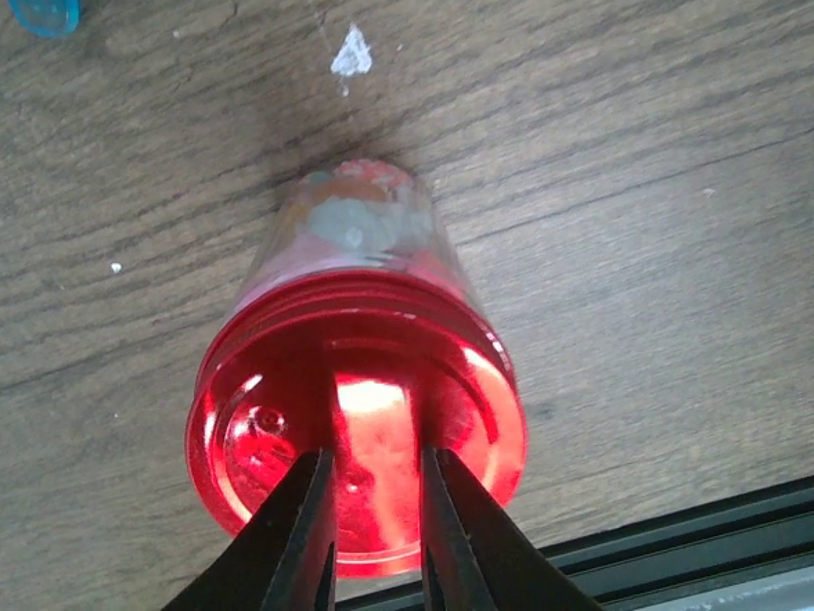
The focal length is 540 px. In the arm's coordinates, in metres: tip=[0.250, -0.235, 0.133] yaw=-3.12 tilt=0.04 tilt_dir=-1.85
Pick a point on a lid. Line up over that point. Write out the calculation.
Lid: at (366, 365)
Going straight down, the gripper lands at: (379, 471)
Error right in the picture ≈ -0.003 m
Error up in the picture ≈ 0.022 m
Picture right, in the arm's axes = (cos(yaw), sin(yaw)) = (cos(-3.12), sin(-3.12)) = (-1.000, -0.022)
Picture up, in the arm's axes = (-sin(yaw), cos(yaw)) = (0.022, -1.000)
Move = error right * picture right + error up * picture up = -0.003 * (-1.000, -0.022) + 0.022 * (0.022, -1.000) = (0.003, -0.022) m
Goal = tip + move = (0.250, -0.235) + (0.003, -0.022) = (0.253, -0.257) m
Length of the move = sqrt(0.003^2 + (-0.022)^2) = 0.022 m
Lined up before the move (within 0.02 m)? 0.022 >= 0.02, so no
